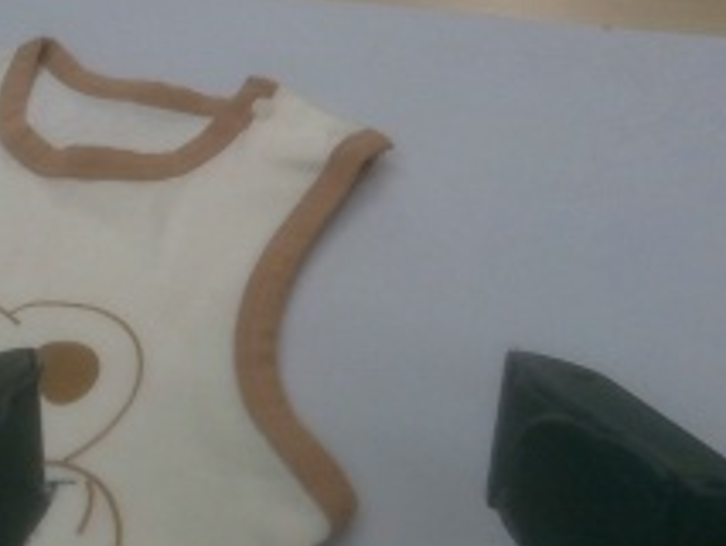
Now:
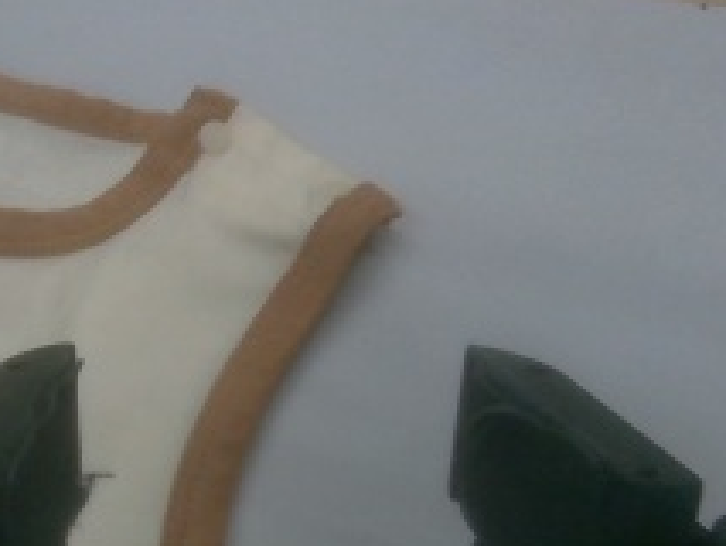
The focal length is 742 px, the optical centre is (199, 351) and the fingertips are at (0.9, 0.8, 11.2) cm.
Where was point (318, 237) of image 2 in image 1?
[336, 159]
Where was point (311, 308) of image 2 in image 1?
[333, 201]
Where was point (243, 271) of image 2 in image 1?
[285, 182]
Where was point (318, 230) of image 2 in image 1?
[335, 155]
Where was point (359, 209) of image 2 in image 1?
[363, 142]
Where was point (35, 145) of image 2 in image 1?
[134, 118]
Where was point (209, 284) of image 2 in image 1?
[261, 192]
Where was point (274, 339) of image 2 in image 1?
[307, 218]
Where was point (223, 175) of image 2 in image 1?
[269, 130]
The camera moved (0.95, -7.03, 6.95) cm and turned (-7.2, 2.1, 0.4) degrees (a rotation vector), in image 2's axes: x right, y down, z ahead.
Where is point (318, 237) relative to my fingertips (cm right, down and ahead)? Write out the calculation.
Same point in image 1: (336, 159)
Lens distortion: small
Without the rotation = (336, 159) rotated by (7.2, -2.1, -0.4) degrees = (311, 56)
Parallax in y = 56 - 237 = -181 px
Pixels from centre = 56 - 351 = -295 px
Depth = (focal length × move down - pixels from centre × move ahead) / parallax = (742 × (-7.03) - (-295) × 6.95) / (-181) = (-5216.26 - (-2050.25)) / (-181) = -3166.01 / (-181) = 17.5 cm
Right of the camera = (x - centre x) × depth / focal length = (318 - 199) × 17.5 / 742 = 2.8 cm
Down from the camera = (y - centre y) × depth / focal length = (237 - 351) × 17.5 / 742 = -2.7 cm
From the fingertips = (right, down, depth) - fingertips = (2.8, -2.7, 17.5) - (0.9, 0.8, 11.2) = (1.9, -3.5, 6.3) cm
Between the fingers? no
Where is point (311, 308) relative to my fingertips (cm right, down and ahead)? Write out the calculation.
Same point in image 1: (333, 201)
Lens distortion: small
Without the rotation = (333, 201) rotated by (7.2, -2.1, -0.4) degrees = (308, 101)
Parallax in y = 101 - 308 = -207 px
Pixels from centre = 101 - 351 = -250 px
Depth = (focal length × move down - pixels from centre × move ahead) / parallax = (742 × (-7.03) - (-250) × 6.95) / (-207) = (-5216.26 - (-1737.5)) / (-207) = -3478.76 / (-207) = 16.8 cm
Right of the camera = (x - centre x) × depth / focal length = (311 - 199) × 16.8 / 742 = 2.5 cm
Down from the camera = (y - centre y) × depth / focal length = (308 - 351) × 16.8 / 742 = -1.0 cm
From the fingertips = (right, down, depth) - fingertips = (2.5, -1.0, 16.8) - (0.9, 0.8, 11.2) = (1.6, -1.8, 5.6) cm
Between the fingers? no
